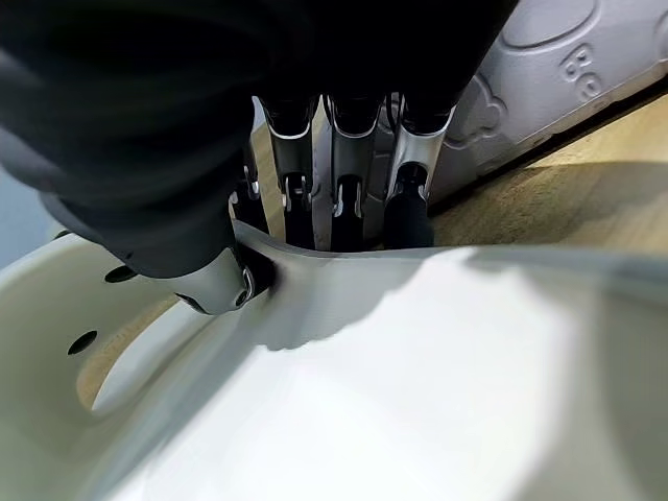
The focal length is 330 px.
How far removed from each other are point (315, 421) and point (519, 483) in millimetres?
49

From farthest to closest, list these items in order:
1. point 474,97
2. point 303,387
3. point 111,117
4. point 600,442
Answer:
point 474,97 → point 303,387 → point 600,442 → point 111,117

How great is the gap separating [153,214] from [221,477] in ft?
0.272

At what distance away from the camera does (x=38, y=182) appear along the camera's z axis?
5.1 centimetres

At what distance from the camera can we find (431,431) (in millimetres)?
79

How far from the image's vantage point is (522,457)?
0.069 metres

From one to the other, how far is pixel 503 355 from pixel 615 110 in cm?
13.2

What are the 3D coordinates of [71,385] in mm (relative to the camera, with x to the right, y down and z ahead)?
(-110, 53, 148)

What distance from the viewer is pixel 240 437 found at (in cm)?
10.5

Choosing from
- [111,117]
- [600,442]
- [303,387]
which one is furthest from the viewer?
[303,387]

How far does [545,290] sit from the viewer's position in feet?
0.288

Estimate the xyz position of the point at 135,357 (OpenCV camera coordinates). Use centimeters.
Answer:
(-8.7, 4.3, 15.7)

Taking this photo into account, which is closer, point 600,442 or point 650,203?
point 600,442

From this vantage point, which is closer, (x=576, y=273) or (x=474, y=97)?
(x=576, y=273)

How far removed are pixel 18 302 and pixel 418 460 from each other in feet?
0.528

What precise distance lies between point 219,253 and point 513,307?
0.080 meters

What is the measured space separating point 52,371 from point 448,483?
163 mm

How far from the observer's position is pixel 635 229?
0.359ft

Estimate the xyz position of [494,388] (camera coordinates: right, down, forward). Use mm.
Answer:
(42, 30, 80)

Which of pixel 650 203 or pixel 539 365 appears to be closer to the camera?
pixel 539 365

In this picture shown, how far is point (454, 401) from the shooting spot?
0.081 meters

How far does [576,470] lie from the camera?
65 millimetres

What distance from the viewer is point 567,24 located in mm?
124
